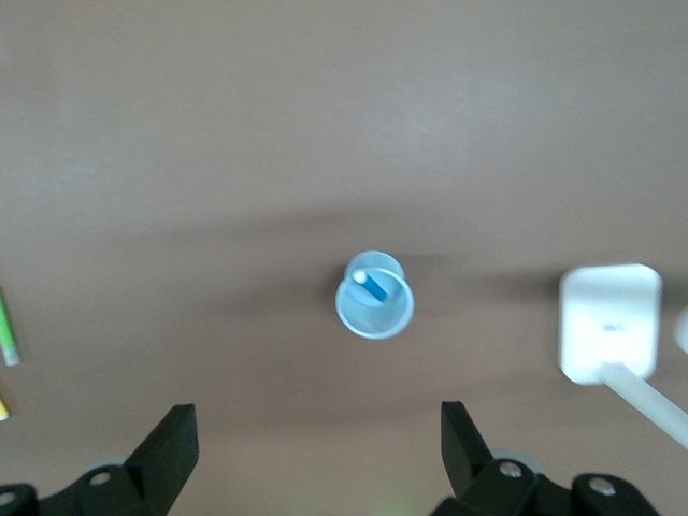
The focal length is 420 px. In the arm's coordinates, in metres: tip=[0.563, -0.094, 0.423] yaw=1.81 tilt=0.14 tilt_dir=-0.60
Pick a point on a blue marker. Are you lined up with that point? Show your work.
Blue marker: pixel (361, 276)
Spot straight below the gripper: (368, 238)
Gap right in the picture ~ -0.003 m
Gap up in the picture ~ -0.027 m
Picture right, in the arm's axes = (cos(yaw), sin(yaw)) = (cos(1.81), sin(1.81)) = (-0.237, 0.972)
Picture up, in the arm's axes = (-sin(yaw), cos(yaw)) = (-0.972, -0.237)
Move = gap right * picture right + gap up * picture up = -0.003 * (-0.237, 0.972) + (-0.027) * (-0.972, -0.237) = (0.027, 0.003) m
New position = tip + move = (0.563, -0.094) + (0.027, 0.003) = (0.590, -0.091) m
Length of the move = sqrt(0.027**2 + 0.003**2) = 0.027 m
Lined up (within 0.02 m)? 0.027 >= 0.02, so no
